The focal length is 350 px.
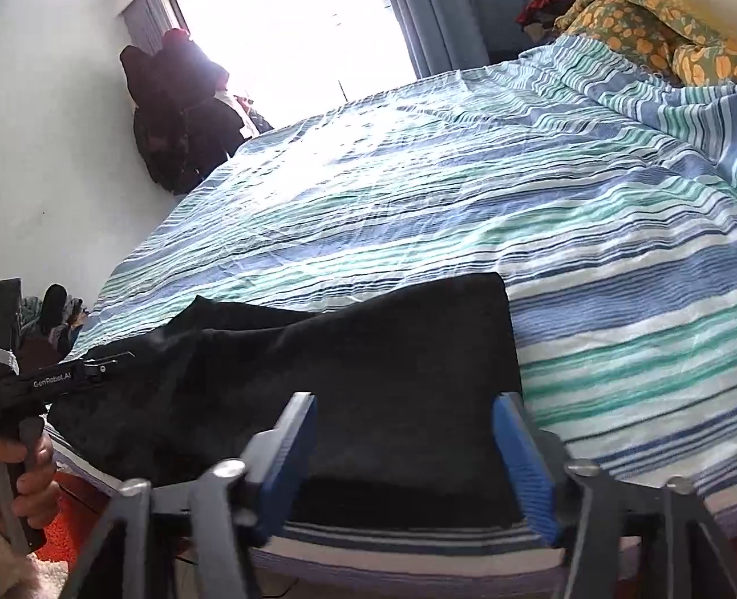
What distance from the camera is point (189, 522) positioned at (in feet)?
0.20

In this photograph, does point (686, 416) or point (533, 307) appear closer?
point (686, 416)

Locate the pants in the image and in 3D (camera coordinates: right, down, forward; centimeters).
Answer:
(376, 372), at (0.5, 5.4, 25.4)

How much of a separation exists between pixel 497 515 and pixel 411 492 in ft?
0.17

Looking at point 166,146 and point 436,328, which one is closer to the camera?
point 436,328

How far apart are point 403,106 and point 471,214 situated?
993mm

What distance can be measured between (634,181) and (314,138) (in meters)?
1.17

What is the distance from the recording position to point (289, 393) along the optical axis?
0.27 meters

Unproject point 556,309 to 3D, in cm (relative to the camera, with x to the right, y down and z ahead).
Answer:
(14.7, 0.7, 24.8)

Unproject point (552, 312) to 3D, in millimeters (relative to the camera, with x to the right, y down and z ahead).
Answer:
(143, 10, 248)

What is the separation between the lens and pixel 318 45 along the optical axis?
2.29m

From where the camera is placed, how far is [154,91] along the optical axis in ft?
5.94

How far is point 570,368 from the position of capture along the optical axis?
0.673 feet

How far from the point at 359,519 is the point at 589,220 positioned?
1.146 ft

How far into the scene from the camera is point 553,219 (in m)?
0.34

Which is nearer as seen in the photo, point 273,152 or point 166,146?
point 273,152

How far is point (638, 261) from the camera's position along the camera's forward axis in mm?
237

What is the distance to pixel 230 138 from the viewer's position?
7.010 feet
